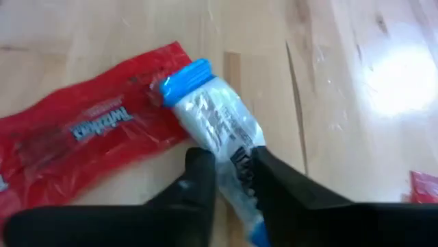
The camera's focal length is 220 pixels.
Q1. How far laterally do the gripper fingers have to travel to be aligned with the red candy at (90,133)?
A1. It comes to 64mm to the left.

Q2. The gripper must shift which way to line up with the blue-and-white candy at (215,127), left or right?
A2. For the blue-and-white candy at (215,127), it's left.

